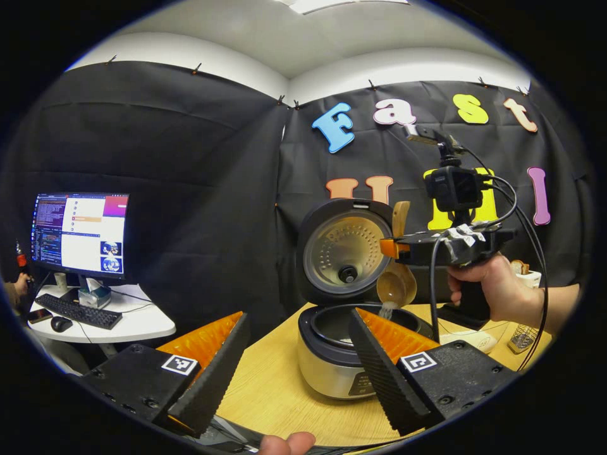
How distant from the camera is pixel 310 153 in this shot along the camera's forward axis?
3.273 feet

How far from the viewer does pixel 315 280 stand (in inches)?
15.00

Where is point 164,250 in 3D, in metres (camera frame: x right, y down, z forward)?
(-0.569, 0.106, 0.679)

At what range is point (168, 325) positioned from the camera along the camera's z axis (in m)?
0.370

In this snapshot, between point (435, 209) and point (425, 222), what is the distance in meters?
0.073

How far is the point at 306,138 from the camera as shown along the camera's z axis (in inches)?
40.24

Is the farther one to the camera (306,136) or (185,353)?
(306,136)

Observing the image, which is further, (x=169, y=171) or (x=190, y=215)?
(x=190, y=215)

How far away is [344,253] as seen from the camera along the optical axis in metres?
0.384

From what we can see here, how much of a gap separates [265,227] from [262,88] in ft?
4.631

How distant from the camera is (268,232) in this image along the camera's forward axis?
97.8cm

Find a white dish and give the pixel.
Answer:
[477,341]

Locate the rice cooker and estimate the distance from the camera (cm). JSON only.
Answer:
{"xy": [335, 366], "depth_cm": 20.0}

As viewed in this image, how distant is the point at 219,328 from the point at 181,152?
848 millimetres

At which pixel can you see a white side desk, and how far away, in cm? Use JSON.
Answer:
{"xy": [145, 321], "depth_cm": 34.8}

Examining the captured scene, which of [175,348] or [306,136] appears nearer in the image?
[175,348]

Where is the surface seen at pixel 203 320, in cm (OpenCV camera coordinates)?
(-44.5, 47.1, 73.3)

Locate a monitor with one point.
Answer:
(79,234)

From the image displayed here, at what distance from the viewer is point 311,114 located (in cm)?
101.8

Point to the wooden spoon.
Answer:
(396, 284)

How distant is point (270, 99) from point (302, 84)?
2.574ft

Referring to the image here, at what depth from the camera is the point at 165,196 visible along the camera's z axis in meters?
0.666
